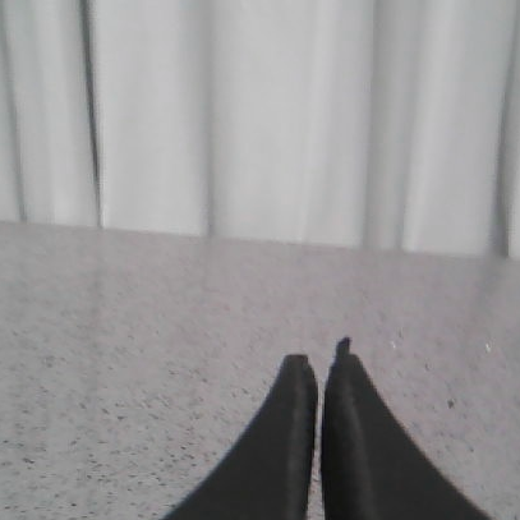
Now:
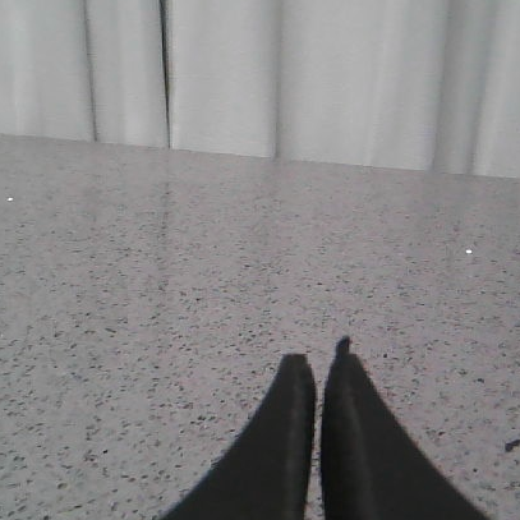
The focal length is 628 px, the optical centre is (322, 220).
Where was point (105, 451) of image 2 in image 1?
out of view
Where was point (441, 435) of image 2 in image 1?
out of view
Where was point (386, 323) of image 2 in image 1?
hidden
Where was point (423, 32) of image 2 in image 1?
[352, 118]
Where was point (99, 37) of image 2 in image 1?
[27, 118]
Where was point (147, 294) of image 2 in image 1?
[68, 414]
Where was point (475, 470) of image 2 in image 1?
out of view
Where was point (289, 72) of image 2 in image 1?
[223, 151]
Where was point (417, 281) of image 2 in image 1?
hidden
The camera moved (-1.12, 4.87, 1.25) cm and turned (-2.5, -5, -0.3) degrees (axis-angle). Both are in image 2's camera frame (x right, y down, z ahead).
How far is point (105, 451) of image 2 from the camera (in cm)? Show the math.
Same point in image 1: out of view, so can't triangulate
Depth by eye ≈ 23.6 cm
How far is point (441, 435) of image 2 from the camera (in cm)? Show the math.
Same point in image 1: out of view, so can't triangulate
Depth by eye ≈ 25.8 cm
